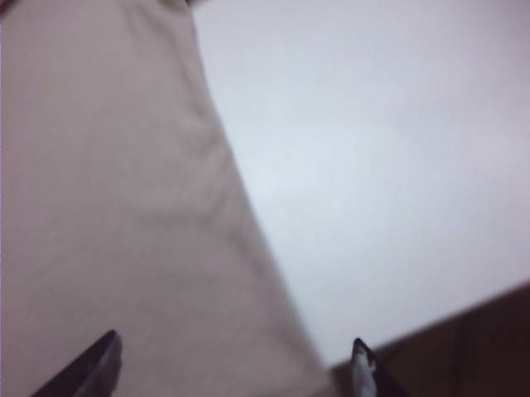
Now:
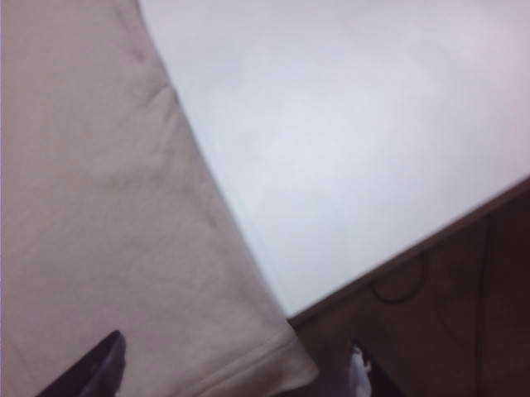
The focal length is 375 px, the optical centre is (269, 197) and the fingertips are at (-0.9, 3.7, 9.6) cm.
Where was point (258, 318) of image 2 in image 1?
[297, 365]
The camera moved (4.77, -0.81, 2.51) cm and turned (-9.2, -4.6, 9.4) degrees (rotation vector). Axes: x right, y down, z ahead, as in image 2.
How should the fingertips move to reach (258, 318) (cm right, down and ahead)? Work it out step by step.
Match in image 1: (297, 365)
Lens distortion: small
Without the rotation = (297, 365) rotated by (9.2, 4.6, -9.4) degrees = (346, 290)
Parallax in x = 346 − 258 = 88 px
Pixels from centre = 346 − 269 = 77 px
Depth = (focal length × move right − pixels from centre × move ahead) ÷ parallax = (375 × 4.77 − 77 × 2.51) ÷ 88 = (1788.75 − 193.27) ÷ 88 = 1595.48 ÷ 88 = 18.1 cm
Right of the camera = (x − centre x) × depth ÷ focal length = (258 − 269) × 18.1 ÷ 375 = -0.5 cm
Down from the camera = (y − centre y) × depth ÷ focal length = (318 − 197) × 18.1 ÷ 375 = 5.8 cm
Offset = (right, down, depth) − fingertips = (-0.5, 5.8, 18.1) − (-0.9, 3.7, 9.6) = (0.4, 2.1, 8.5) cm
Would closing now pinch that exact spot? no
